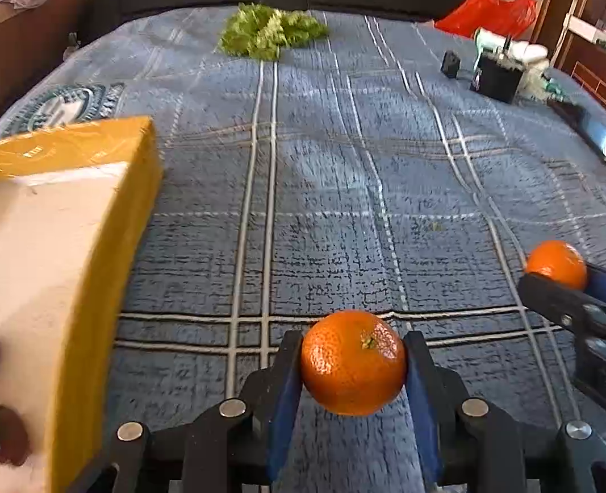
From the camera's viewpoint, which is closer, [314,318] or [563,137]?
[314,318]

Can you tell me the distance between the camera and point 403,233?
0.20 meters

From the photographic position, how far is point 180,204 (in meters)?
0.20

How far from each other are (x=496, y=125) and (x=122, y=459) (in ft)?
1.19

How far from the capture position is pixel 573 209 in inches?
8.62

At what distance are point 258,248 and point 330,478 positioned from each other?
0.389 ft

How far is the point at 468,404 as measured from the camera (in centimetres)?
7.1

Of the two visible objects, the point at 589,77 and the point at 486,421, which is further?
the point at 589,77

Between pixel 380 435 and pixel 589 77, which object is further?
pixel 589 77

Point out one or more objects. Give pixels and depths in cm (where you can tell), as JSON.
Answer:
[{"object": "orange tangerine", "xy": [353, 363], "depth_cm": 9.5}, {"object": "yellow box", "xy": [100, 231], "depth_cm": 13.5}, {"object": "brown chair", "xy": [4, 55]}]

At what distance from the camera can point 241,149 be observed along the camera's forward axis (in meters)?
0.24

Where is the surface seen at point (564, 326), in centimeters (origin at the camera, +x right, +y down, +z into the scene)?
(11.0, 3.5, 11.6)

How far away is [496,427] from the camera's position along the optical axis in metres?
0.06

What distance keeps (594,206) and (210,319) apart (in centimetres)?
30.9

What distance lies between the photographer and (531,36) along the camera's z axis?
1.15 metres

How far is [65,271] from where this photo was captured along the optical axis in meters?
0.17

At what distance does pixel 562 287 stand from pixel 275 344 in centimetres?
13.3

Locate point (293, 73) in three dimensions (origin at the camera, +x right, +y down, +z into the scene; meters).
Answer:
(-0.014, -0.167, 0.310)
